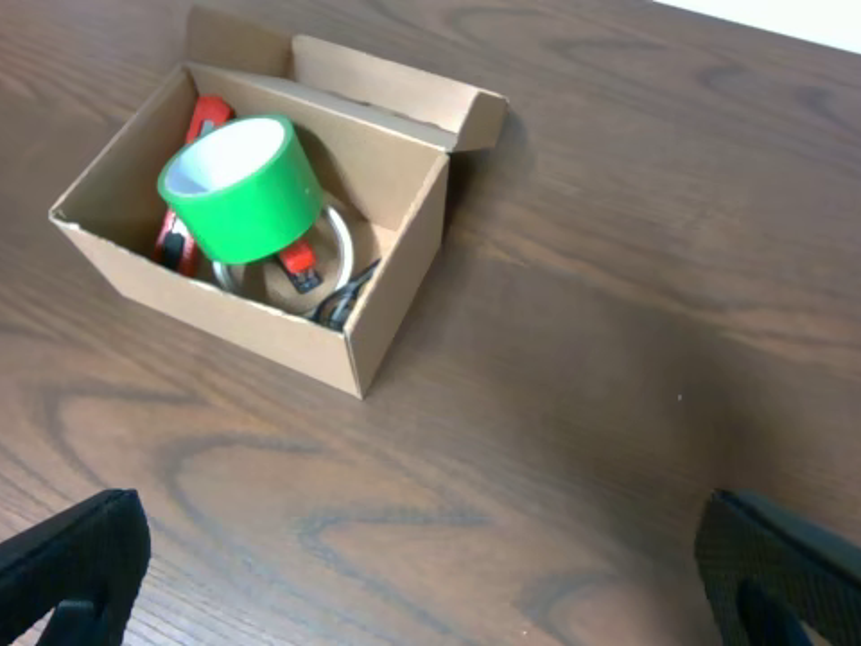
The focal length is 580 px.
1. the green roll, width
Round it.
8 centimeters
2. Work out how far the box is from the camera's viewpoint. Round it.
37 centimeters
